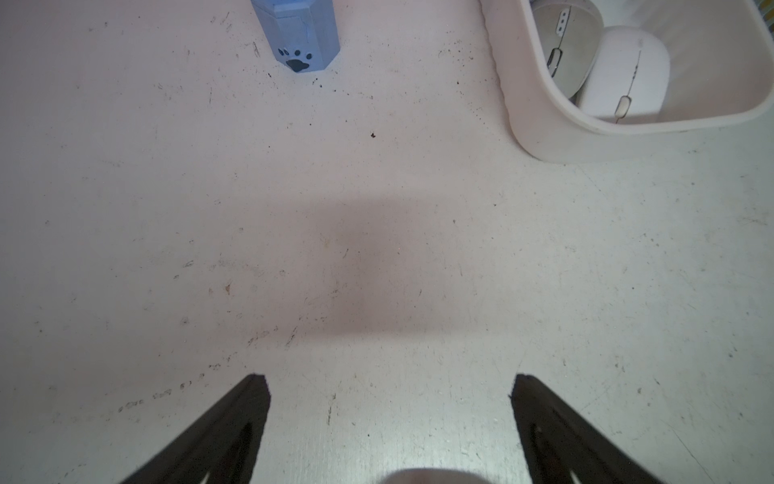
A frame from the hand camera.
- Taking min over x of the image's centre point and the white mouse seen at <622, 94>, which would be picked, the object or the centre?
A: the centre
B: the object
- A
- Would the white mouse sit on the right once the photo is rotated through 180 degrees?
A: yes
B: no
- B
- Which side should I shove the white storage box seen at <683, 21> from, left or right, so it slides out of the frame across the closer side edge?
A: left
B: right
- A
